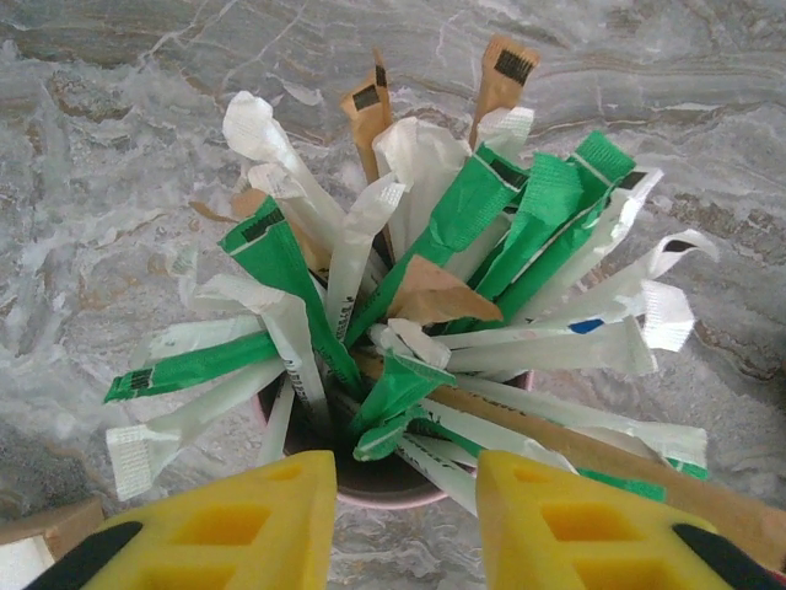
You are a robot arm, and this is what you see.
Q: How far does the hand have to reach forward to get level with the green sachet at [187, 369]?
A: Something like 2.4 centimetres.
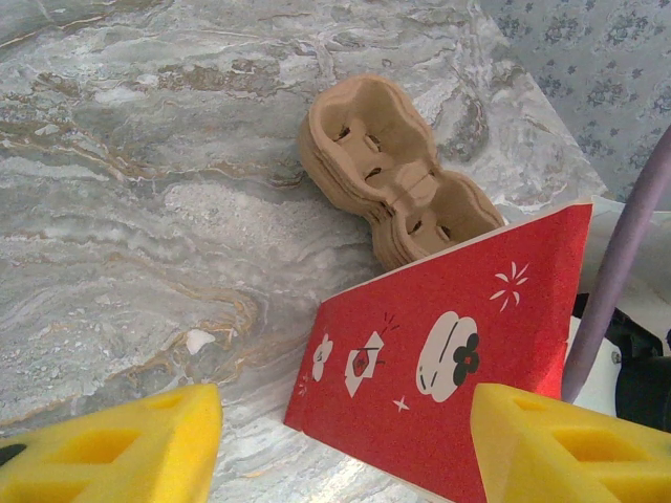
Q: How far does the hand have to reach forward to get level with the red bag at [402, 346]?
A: Something like 10.4 centimetres.
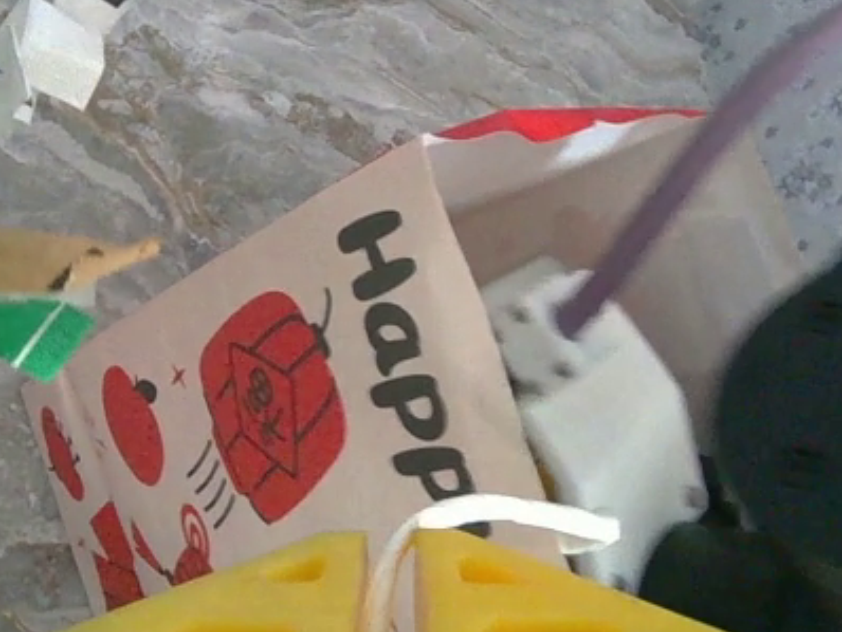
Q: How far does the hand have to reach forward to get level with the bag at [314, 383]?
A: Something like 9.2 centimetres.
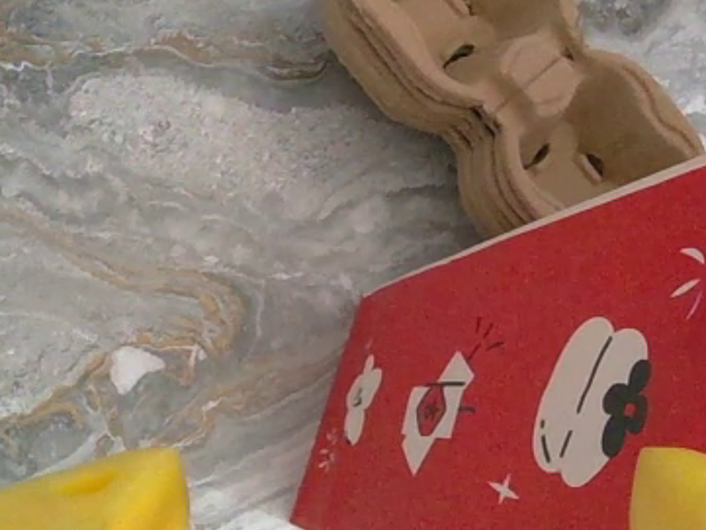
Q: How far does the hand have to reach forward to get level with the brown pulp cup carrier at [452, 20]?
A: Something like 32.3 centimetres.
